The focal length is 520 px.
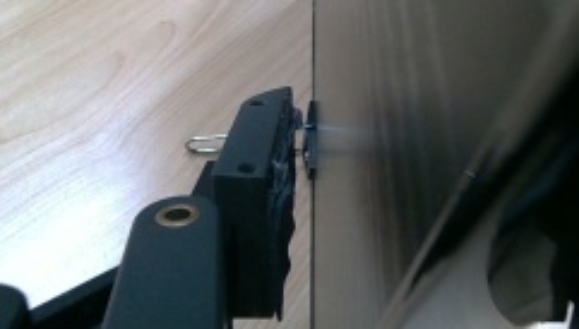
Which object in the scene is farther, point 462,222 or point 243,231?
point 243,231

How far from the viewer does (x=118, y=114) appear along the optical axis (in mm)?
298

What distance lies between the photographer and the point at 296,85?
1.138ft

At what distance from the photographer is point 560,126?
0.148 ft

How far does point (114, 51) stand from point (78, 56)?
0.067 ft

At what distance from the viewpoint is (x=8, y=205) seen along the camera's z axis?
10.19 inches

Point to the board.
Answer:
[416, 18]

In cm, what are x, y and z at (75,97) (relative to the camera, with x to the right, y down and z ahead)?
(-11.8, -3.8, 29.5)

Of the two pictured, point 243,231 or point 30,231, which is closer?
point 243,231

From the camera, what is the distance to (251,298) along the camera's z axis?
0.086 meters

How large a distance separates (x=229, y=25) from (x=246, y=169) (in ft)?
0.942

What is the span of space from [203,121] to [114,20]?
87 mm

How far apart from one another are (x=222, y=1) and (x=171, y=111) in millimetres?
100

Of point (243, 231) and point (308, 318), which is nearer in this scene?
point (243, 231)

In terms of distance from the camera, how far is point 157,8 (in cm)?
34.1

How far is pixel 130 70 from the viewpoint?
12.32 inches

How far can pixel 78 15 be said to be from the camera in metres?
0.320

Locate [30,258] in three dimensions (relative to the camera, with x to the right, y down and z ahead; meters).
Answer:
(-0.119, 0.043, 0.251)
